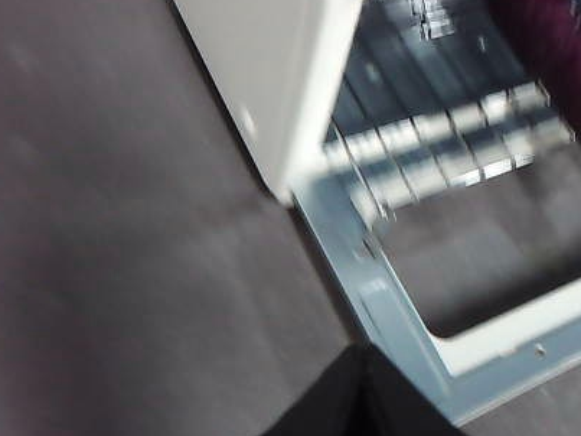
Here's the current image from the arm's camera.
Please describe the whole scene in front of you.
A white and grey object that looks like an open oven sits at an angle on a dark grey surface, with thin bars and shiny reflections inside it. Something dark purple shows at the top right corner. A blurry black shape, probably part of my gripper, pokes in at the bottom.

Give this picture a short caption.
Pale oven-like appliance, seen up close

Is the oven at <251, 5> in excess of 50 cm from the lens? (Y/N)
N.

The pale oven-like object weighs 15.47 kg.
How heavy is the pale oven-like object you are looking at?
15.47 kg

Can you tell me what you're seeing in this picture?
I see a blurry close-up of a white and grey oven-like object with a framed rectangular opening, resting on a dark grey surface.

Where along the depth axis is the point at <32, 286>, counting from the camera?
Approximately 38.7 cm.

